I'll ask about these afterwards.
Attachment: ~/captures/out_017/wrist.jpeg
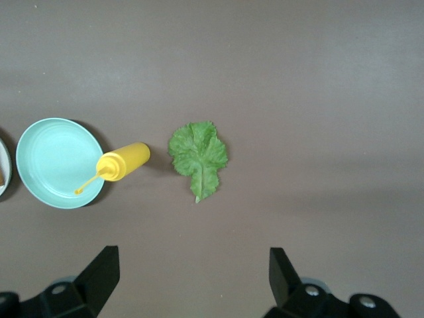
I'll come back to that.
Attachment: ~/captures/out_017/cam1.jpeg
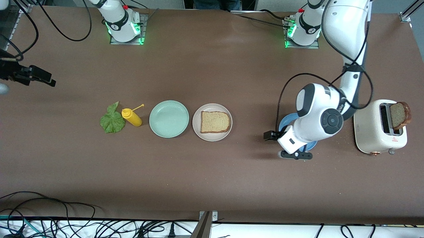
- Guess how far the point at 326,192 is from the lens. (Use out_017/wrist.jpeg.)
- 534 millimeters
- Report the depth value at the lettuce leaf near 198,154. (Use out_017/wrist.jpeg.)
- 525 millimeters
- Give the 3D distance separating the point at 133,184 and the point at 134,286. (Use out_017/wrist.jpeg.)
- 258 millimeters
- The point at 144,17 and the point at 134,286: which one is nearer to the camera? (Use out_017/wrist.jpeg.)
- The point at 144,17
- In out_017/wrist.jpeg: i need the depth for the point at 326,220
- 546 millimeters
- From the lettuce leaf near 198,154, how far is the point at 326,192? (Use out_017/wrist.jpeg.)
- 279 millimeters
